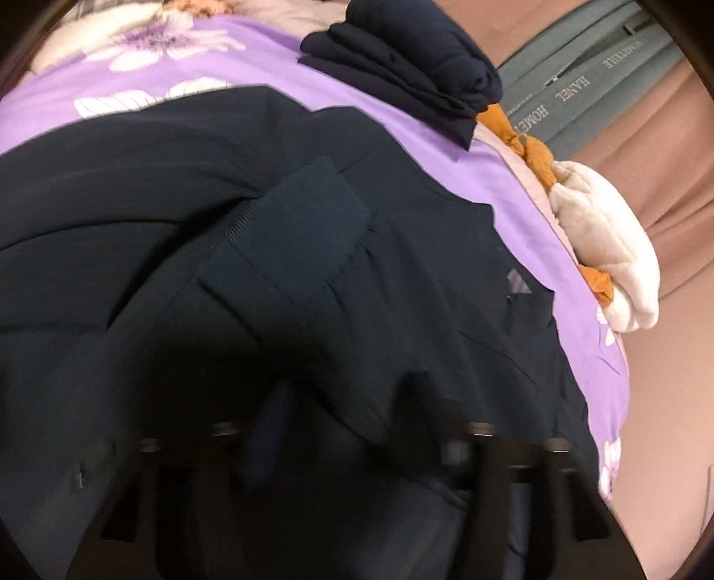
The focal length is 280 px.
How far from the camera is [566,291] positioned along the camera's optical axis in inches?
15.61

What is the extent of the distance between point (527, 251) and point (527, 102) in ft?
2.878

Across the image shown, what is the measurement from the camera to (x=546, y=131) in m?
0.732

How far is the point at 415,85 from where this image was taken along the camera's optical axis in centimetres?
30.0

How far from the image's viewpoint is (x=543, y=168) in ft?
1.578

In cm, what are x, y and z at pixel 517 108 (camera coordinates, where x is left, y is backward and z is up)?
(-64.5, -73.8, 78.1)

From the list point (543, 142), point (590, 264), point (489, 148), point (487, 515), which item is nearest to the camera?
point (487, 515)

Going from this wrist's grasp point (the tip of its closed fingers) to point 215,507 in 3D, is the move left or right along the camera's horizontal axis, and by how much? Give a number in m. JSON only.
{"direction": "left", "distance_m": 0.034}

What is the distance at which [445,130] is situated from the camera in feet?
1.092

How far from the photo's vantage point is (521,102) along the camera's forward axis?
710 millimetres

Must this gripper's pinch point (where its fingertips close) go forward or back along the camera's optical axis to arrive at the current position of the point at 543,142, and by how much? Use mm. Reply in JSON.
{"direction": "forward", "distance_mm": 641}

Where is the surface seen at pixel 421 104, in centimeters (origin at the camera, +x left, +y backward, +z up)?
(-9.5, -31.3, 29.1)

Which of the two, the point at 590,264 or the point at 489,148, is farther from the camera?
the point at 590,264

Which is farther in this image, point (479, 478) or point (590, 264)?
point (590, 264)

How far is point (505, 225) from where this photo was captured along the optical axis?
0.358 m

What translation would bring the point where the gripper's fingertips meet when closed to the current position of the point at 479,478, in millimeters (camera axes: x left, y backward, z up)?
(-32, 72, -10)

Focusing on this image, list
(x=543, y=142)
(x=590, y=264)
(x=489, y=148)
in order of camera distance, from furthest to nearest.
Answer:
(x=543, y=142)
(x=590, y=264)
(x=489, y=148)

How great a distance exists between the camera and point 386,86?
0.306 m

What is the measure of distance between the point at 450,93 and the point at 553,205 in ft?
1.176

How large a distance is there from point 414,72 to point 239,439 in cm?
46.1

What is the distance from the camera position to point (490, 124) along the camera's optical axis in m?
0.523

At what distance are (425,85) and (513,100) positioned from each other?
828 millimetres

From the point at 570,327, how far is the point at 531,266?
14.1 centimetres

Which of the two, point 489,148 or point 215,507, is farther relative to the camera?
point 489,148

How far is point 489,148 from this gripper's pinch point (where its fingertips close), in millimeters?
420

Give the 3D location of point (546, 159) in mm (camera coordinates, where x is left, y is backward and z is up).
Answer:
(-488, -501, 372)

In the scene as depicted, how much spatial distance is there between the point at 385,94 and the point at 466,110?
0.124 meters
